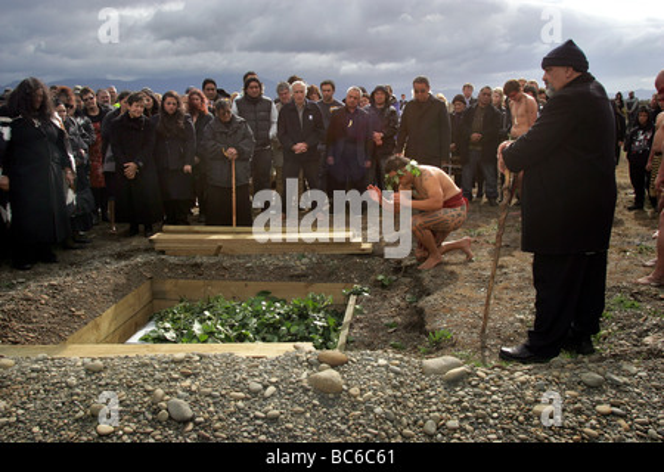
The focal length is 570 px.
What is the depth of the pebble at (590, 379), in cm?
338.1
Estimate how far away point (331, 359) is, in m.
3.719
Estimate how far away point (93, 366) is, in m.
3.756
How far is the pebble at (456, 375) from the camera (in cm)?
347.9
